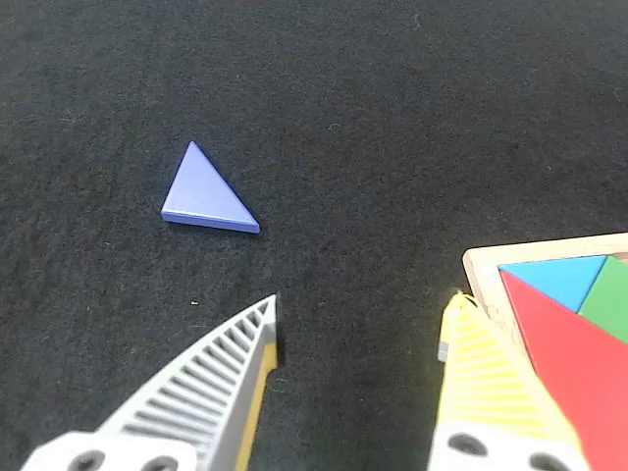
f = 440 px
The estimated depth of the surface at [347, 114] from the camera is 24.4 cm.
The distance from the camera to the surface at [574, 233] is 19.9 cm.
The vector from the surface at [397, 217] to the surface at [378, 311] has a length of 4.8 cm.
